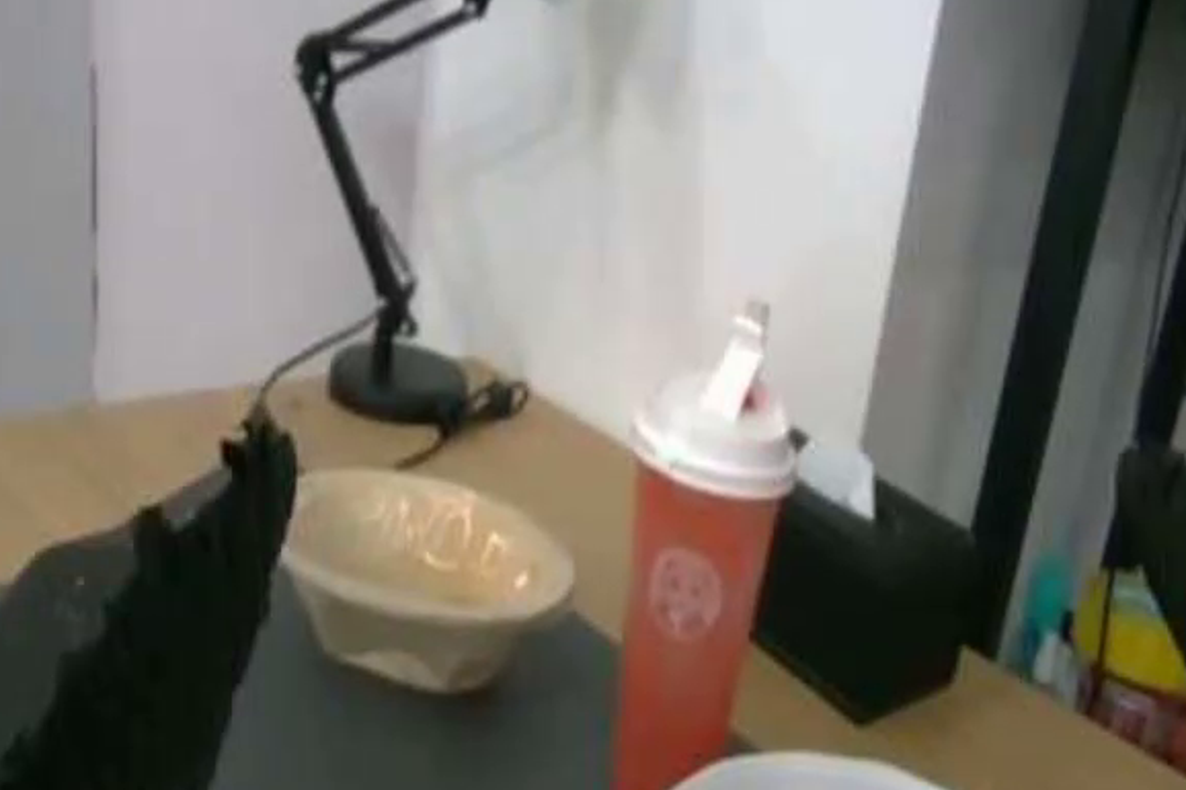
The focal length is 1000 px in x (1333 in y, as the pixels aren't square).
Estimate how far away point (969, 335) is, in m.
0.99
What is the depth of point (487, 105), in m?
1.22
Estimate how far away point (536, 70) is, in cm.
115.3
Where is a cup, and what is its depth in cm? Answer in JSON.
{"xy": [710, 436], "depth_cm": 50.1}
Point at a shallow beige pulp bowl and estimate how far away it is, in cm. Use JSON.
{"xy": [397, 548], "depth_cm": 69.4}
